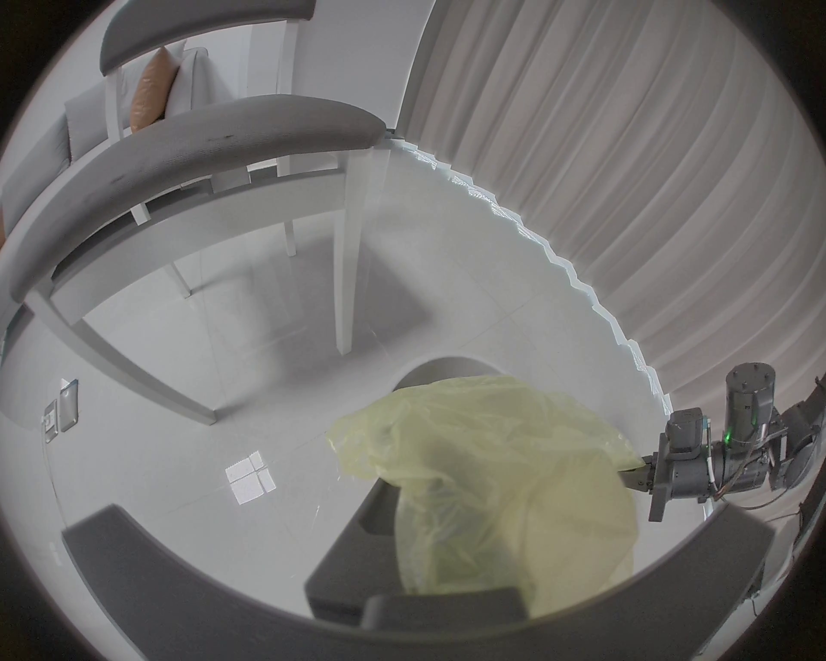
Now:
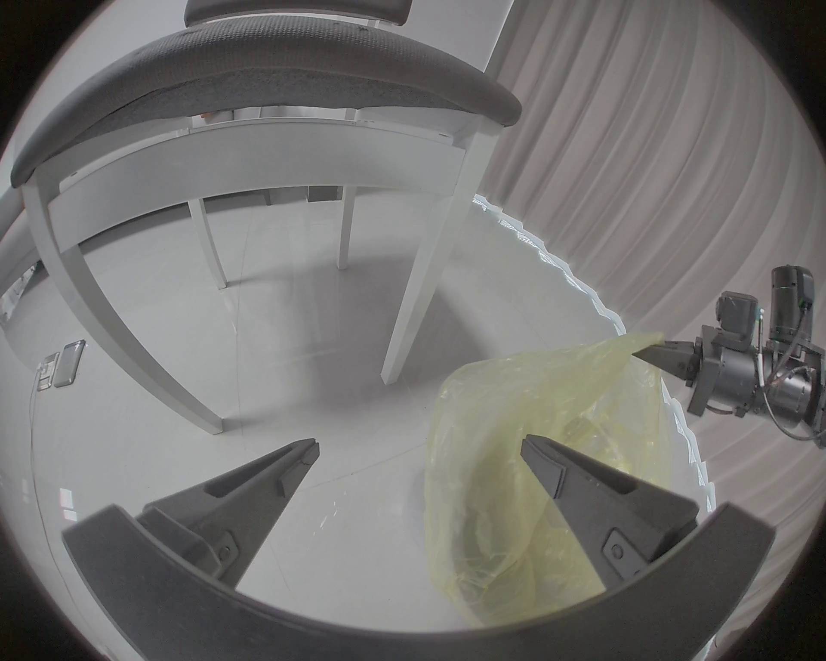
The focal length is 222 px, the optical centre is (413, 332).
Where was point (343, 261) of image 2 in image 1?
[291, 249]
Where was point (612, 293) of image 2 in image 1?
[563, 240]
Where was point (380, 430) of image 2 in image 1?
[343, 392]
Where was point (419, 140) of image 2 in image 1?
[302, 180]
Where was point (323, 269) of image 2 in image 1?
[275, 258]
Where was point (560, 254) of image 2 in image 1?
[511, 207]
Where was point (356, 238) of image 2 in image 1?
[303, 221]
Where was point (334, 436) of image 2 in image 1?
[310, 406]
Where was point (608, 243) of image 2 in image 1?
[557, 193]
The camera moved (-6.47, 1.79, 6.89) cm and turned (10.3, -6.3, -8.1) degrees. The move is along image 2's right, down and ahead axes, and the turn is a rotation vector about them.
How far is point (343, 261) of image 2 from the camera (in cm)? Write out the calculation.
In image 1: (291, 249)
Lens distortion: too large to triangulate
Estimated depth ≈ 59.3 cm
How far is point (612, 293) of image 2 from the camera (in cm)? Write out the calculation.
In image 1: (563, 240)
Lens distortion: too large to triangulate
Estimated depth ≈ 91.0 cm
